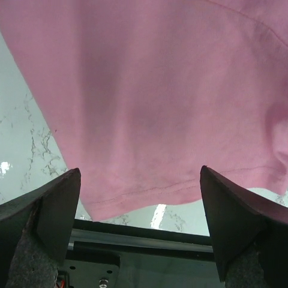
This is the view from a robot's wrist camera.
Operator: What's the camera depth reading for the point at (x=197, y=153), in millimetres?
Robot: around 188 millimetres
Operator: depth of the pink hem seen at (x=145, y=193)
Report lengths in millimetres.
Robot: around 207 millimetres
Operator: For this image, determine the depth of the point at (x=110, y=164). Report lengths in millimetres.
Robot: around 191 millimetres
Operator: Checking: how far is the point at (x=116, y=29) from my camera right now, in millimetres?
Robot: around 140 millimetres
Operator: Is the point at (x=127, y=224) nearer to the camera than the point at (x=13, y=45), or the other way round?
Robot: the point at (x=13, y=45)
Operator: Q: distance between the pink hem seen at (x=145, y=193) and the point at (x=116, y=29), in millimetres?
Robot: around 131 millimetres
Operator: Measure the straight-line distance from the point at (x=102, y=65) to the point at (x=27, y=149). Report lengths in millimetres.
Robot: around 90 millimetres
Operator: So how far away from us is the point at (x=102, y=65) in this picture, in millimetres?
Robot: around 151 millimetres
